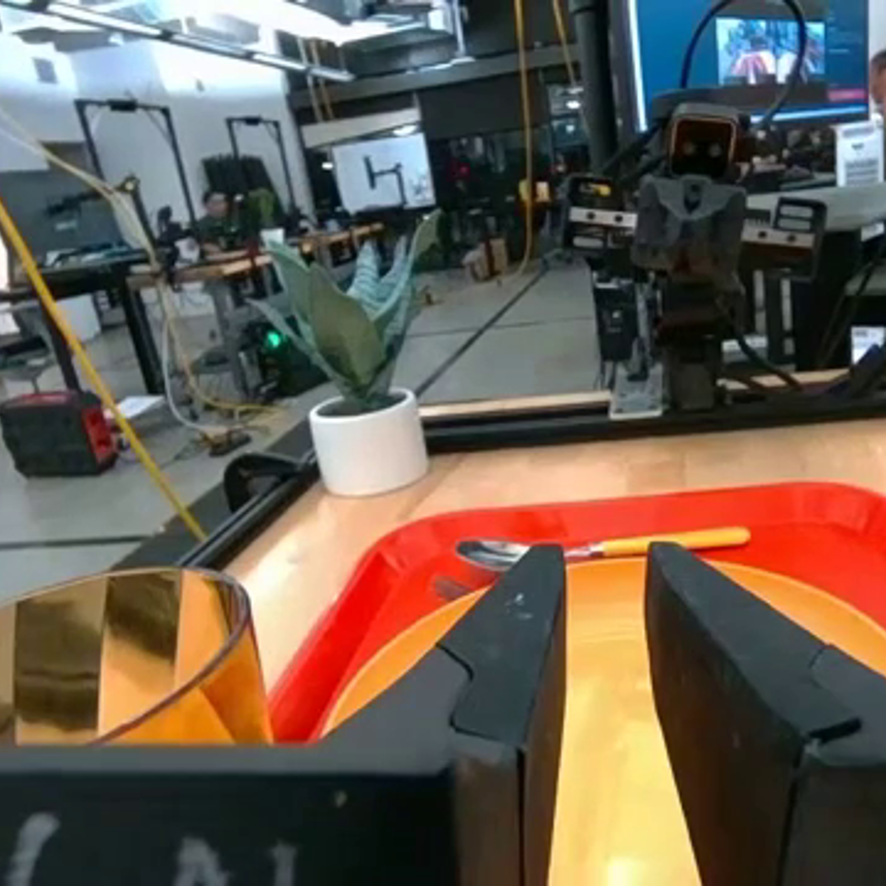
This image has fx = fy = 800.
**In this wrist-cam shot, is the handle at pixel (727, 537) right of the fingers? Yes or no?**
Yes

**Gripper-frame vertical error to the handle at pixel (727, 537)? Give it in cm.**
Down 17.6 cm

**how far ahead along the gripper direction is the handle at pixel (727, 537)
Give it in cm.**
Approximately 37.6 cm

